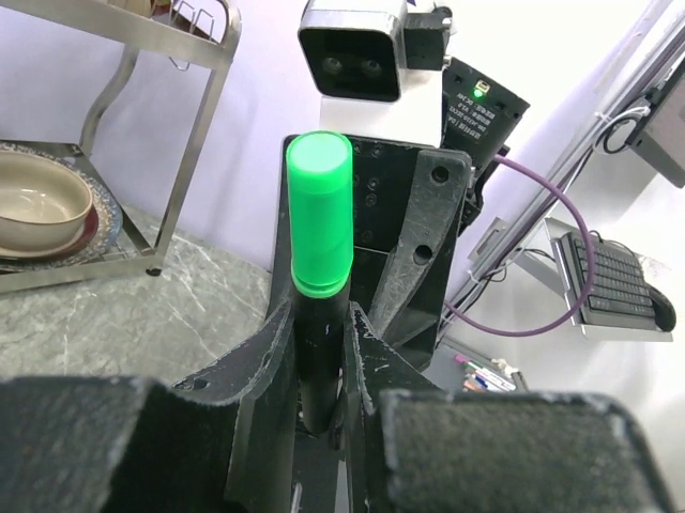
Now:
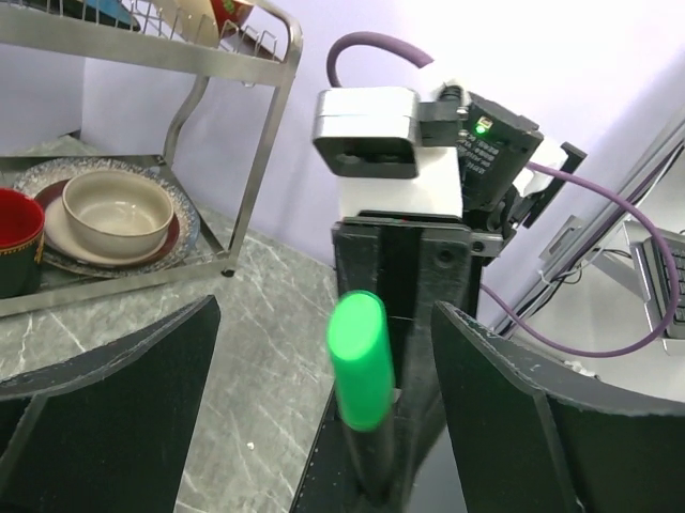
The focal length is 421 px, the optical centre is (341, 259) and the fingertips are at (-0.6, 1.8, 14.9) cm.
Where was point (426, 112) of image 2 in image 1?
[412, 21]
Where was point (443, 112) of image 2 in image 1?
[429, 22]
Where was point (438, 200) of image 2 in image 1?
[418, 130]
